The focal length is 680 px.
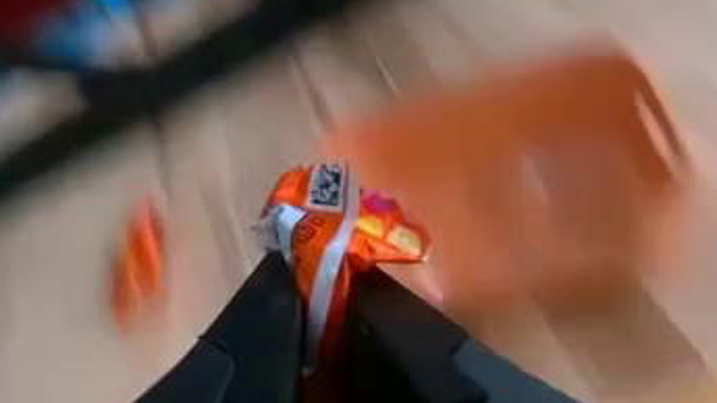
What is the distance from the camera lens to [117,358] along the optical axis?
0.40 metres

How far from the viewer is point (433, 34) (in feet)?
1.53

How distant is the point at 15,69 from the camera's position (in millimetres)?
449

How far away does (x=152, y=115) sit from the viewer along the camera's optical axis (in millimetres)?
518

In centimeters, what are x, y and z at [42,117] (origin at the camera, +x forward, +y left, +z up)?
(56.7, 28.2, 7.5)

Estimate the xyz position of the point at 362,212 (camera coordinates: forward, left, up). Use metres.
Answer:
(0.101, 0.000, -0.002)

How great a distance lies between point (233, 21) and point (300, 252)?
481 millimetres

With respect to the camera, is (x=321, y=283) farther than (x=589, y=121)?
No

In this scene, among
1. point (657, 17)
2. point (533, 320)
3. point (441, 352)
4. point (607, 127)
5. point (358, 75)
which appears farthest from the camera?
point (358, 75)

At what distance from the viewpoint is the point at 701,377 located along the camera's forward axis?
291 mm

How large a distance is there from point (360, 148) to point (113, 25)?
394mm

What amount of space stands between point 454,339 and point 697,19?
1.249 feet

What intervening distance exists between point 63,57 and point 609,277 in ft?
1.25

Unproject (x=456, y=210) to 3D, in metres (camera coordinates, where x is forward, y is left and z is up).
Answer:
(0.374, -0.050, -0.004)

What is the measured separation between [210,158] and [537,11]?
0.779ft

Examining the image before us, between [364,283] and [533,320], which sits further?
[533,320]

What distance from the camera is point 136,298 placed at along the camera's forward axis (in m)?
0.41

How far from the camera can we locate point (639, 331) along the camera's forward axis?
1.012ft

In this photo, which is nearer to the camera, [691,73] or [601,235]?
[601,235]

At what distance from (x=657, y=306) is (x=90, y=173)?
0.40 meters

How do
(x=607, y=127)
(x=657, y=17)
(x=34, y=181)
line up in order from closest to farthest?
(x=607, y=127), (x=657, y=17), (x=34, y=181)

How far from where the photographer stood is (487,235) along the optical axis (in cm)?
35.9

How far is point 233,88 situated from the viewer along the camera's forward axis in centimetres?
51.1
